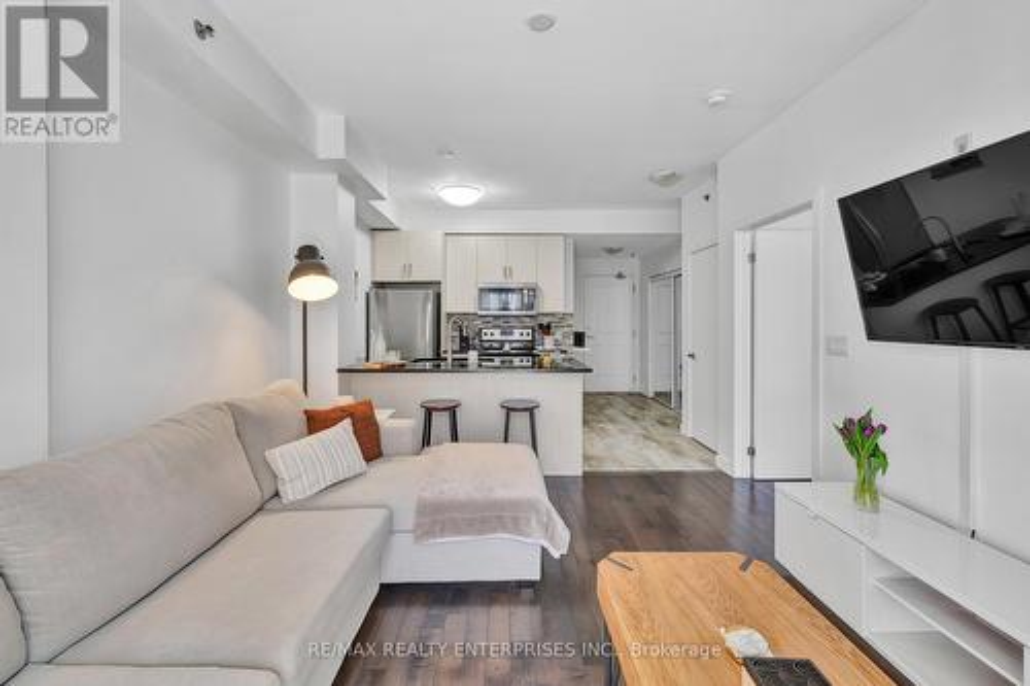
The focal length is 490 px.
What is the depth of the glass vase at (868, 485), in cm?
219.7
